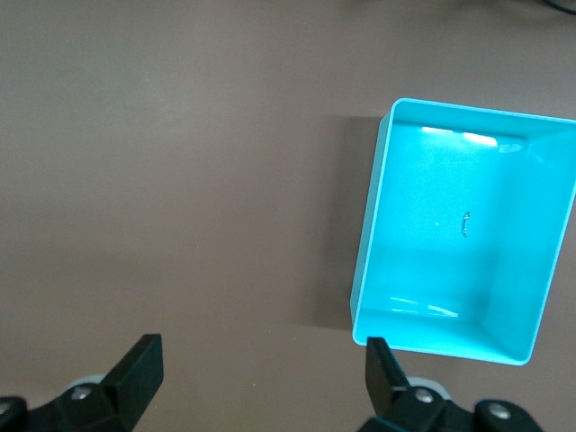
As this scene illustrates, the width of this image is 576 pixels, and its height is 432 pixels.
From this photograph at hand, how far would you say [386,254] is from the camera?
54.8 centimetres

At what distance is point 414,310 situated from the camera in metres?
0.561

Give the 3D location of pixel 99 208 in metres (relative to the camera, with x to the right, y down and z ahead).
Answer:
(-0.303, -0.014, 0.549)

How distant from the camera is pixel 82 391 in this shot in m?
0.105

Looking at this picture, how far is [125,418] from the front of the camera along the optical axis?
11.5 centimetres

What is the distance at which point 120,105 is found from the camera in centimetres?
52.2

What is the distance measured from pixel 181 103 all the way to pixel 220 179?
12.6cm

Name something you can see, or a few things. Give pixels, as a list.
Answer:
- bin (369, 261)

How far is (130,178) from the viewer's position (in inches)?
21.26

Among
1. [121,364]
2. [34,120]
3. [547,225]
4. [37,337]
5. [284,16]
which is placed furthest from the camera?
[37,337]

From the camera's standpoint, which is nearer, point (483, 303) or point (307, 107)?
point (307, 107)

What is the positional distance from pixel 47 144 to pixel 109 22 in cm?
20.8

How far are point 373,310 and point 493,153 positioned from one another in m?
0.304

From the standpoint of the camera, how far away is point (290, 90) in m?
0.512

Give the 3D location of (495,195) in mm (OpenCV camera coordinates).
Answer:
(314, -33, 529)

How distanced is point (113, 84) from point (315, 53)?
0.995 ft

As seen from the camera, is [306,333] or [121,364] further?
[306,333]

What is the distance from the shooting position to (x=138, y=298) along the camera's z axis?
22.52 inches
